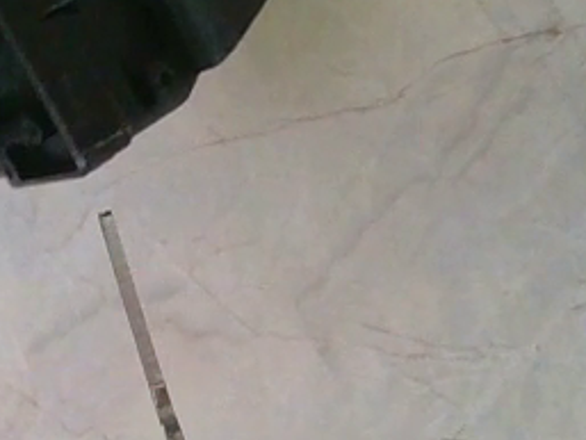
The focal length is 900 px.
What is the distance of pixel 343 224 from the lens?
0.674ft

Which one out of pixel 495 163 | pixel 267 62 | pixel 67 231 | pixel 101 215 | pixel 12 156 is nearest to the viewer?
pixel 12 156

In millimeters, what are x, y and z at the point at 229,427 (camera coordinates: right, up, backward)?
(-18, -56, -242)

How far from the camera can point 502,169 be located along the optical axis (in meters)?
0.175

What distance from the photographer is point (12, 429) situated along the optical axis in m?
0.342

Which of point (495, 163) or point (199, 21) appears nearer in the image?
point (199, 21)

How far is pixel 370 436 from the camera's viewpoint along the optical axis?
8.05 inches

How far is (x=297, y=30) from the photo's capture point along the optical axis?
0.693ft

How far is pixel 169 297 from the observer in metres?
0.257

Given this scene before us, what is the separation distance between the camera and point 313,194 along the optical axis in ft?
0.694

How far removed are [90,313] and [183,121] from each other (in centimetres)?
8.2

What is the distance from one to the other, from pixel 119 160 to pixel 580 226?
0.495 feet

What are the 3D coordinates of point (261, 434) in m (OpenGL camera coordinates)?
(-0.009, -0.055, -0.232)

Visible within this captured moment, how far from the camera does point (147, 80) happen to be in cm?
15.1

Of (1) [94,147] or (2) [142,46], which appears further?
(2) [142,46]

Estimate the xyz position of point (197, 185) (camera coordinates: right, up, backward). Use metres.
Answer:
(-0.027, 0.009, -0.244)

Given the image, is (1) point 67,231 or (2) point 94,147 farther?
(1) point 67,231

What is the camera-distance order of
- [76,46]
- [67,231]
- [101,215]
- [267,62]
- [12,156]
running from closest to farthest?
1. [76,46]
2. [12,156]
3. [267,62]
4. [101,215]
5. [67,231]

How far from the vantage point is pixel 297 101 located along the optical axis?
213mm

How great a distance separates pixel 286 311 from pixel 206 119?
0.184 feet

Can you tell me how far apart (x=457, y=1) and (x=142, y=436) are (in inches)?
6.45

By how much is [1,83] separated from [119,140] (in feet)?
0.081
